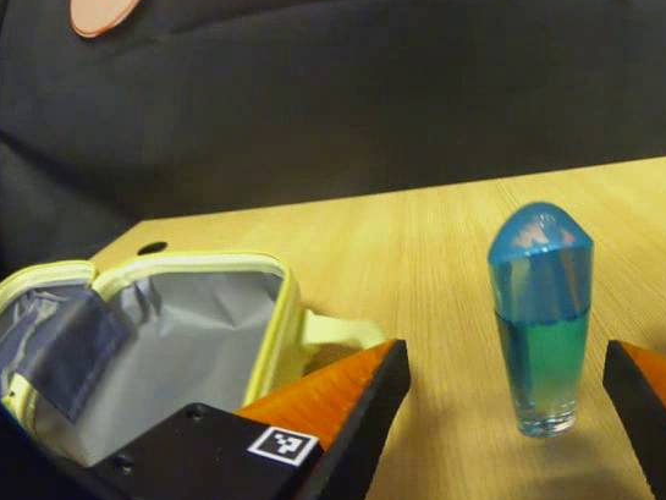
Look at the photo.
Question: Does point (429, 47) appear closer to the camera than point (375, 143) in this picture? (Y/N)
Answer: Y

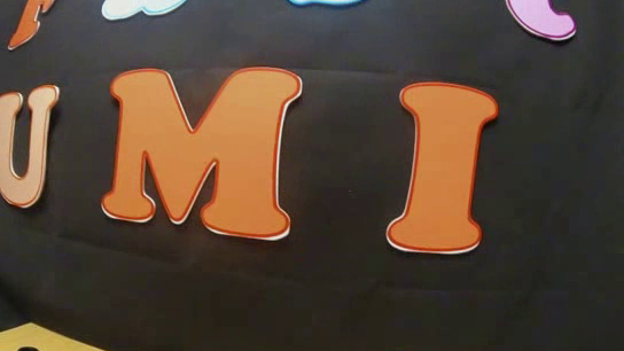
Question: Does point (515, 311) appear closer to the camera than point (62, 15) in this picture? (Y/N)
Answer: Y

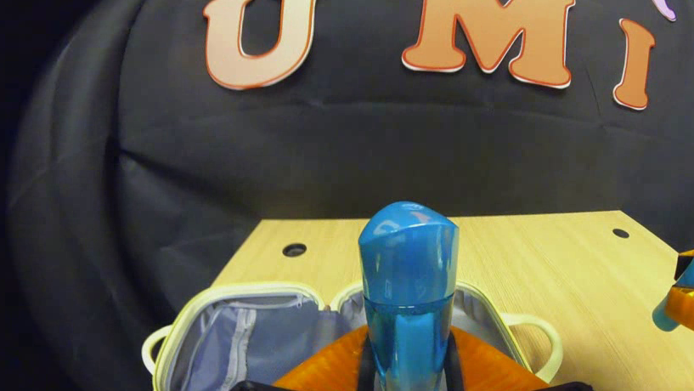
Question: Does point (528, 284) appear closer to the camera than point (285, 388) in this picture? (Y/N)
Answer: N

